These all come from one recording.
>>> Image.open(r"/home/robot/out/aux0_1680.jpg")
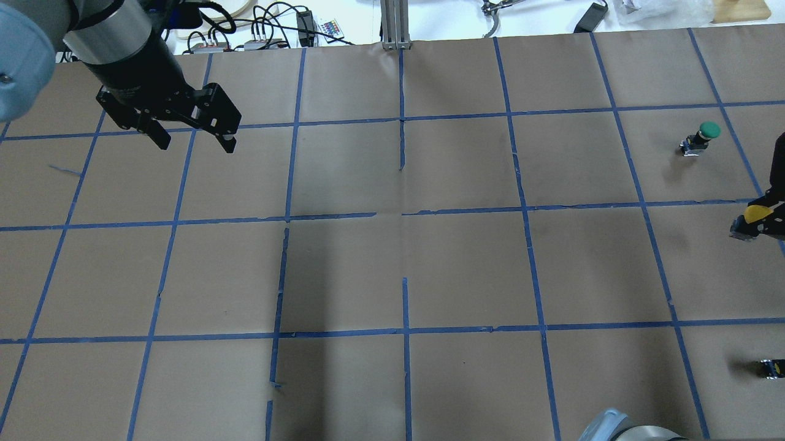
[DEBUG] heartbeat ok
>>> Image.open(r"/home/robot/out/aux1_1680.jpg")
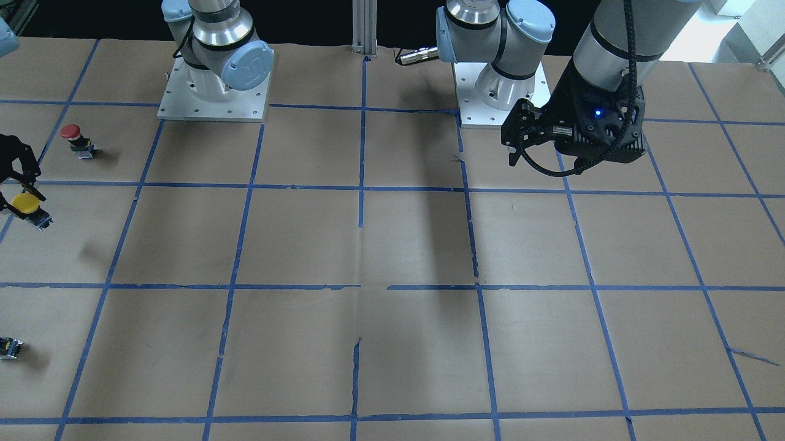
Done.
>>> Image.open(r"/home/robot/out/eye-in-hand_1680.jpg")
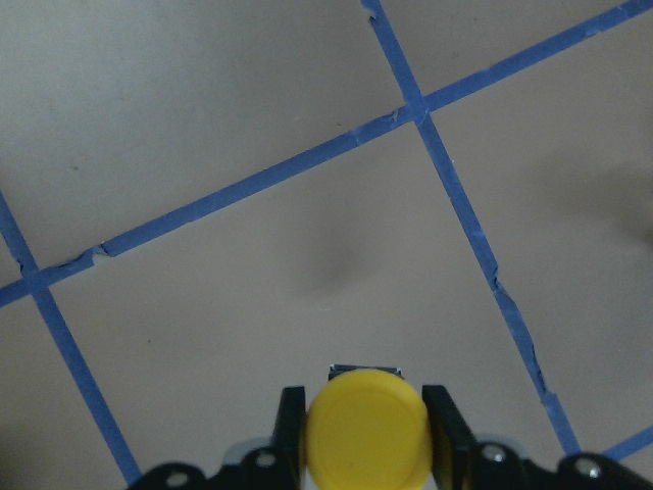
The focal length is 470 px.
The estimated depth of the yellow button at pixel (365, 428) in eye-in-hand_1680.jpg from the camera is 5.6 in.
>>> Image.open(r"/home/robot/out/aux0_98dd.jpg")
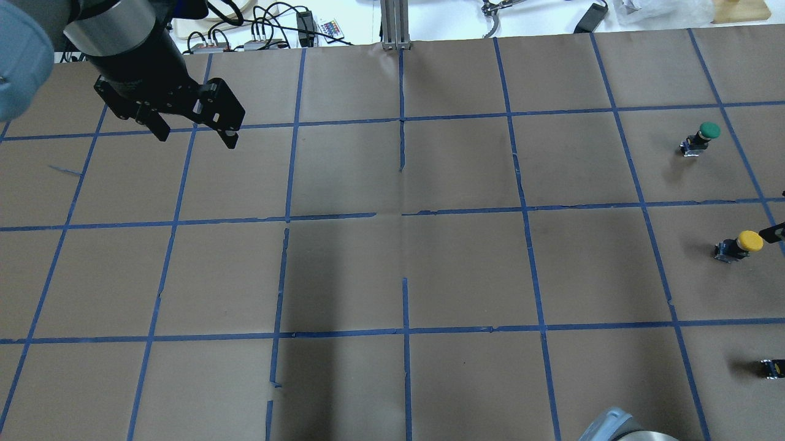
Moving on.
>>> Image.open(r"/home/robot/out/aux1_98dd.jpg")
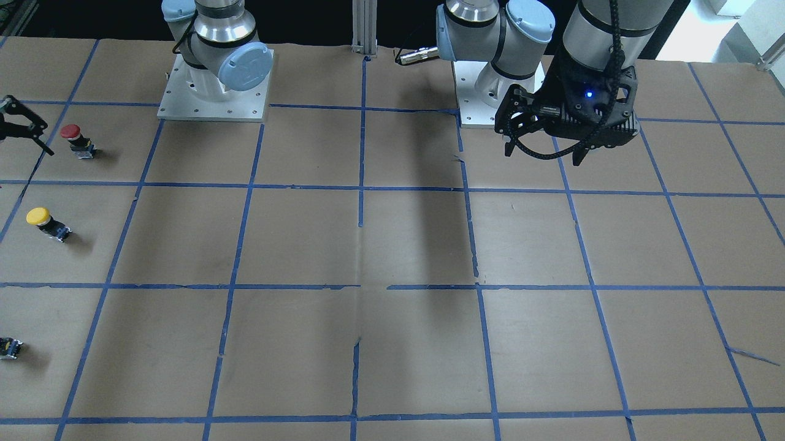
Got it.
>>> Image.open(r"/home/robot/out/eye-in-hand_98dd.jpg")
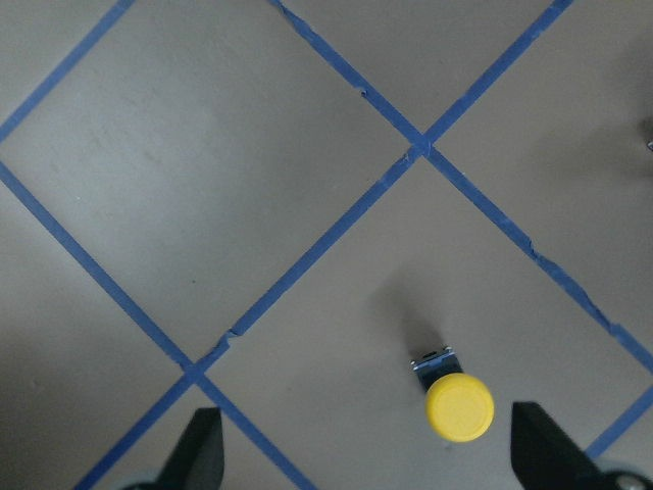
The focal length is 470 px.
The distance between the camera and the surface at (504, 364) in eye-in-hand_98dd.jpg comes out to 13.3 in.
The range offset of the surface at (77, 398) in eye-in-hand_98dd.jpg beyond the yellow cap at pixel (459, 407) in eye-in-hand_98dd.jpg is 3.8 in.
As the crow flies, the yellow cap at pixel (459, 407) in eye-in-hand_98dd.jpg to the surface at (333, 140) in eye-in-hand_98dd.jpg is 7.9 in.
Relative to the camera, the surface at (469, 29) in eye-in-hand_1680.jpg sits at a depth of 10.8 in.
